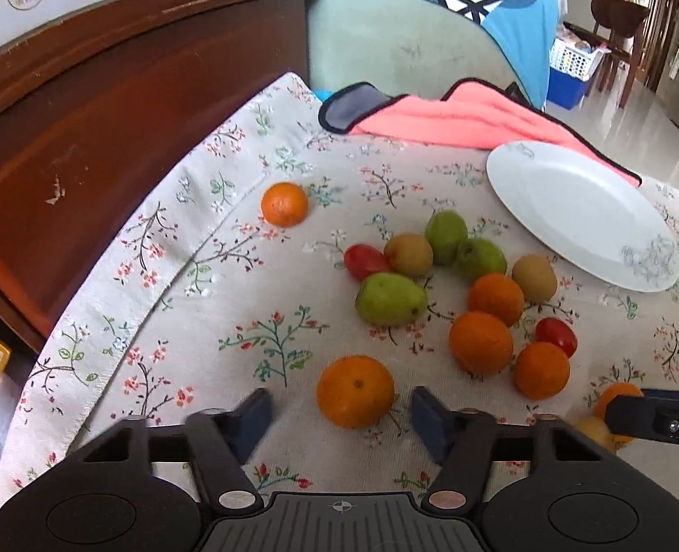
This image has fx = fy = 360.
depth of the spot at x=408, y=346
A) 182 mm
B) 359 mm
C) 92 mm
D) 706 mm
A)

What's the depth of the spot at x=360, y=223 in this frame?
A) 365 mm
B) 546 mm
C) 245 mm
C)

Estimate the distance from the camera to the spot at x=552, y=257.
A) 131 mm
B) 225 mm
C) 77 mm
B)

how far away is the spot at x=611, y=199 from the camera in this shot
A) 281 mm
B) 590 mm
A)

